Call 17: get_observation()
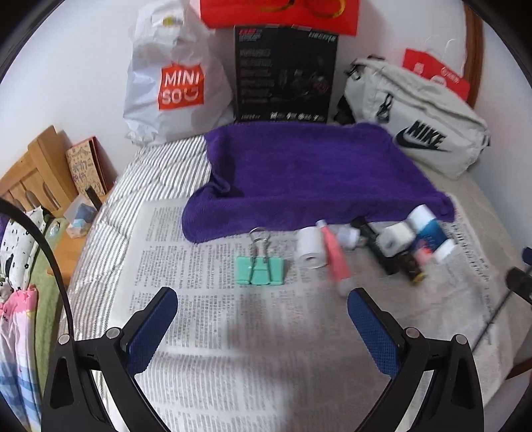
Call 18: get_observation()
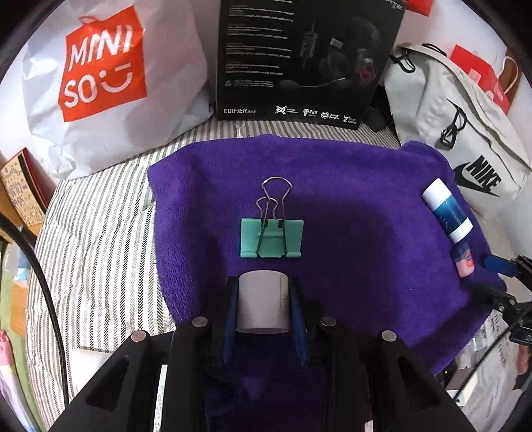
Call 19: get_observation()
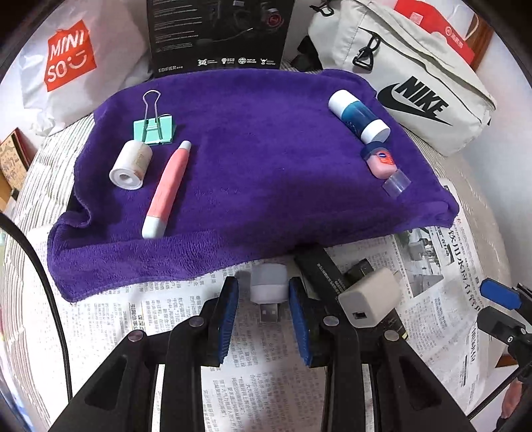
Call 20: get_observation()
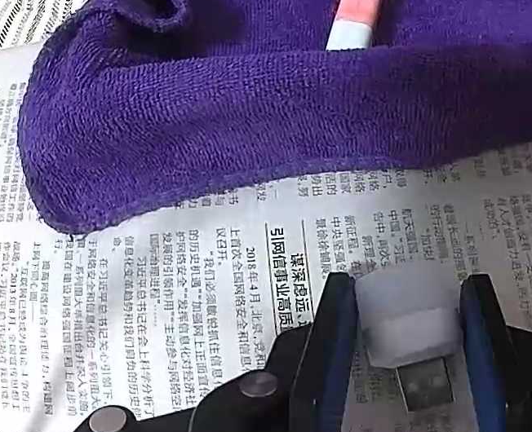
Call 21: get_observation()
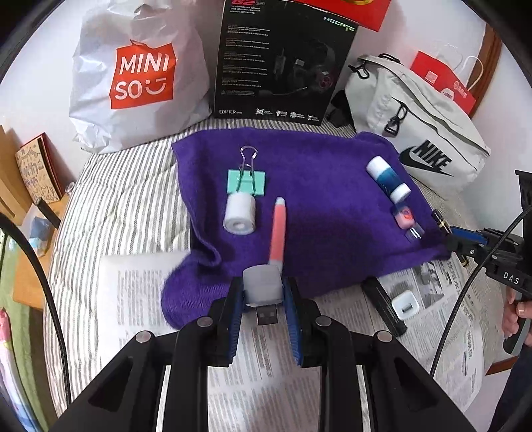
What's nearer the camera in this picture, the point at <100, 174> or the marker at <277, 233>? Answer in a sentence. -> The closer one is the marker at <277, 233>.
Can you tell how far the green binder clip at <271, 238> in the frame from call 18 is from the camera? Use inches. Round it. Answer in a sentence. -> The camera is 5 inches from the green binder clip at <271, 238> in the frame from call 18.
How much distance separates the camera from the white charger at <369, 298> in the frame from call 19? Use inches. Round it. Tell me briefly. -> About 4 inches from the camera.
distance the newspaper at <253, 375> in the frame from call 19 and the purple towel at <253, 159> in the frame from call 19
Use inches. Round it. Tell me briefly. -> Estimated: 6 inches.
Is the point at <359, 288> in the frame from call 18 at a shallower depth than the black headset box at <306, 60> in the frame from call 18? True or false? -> true
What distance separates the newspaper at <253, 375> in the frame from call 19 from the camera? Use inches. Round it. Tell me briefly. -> 4 inches from the camera.
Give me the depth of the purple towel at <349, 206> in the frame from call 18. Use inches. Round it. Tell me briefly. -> About 7 inches.
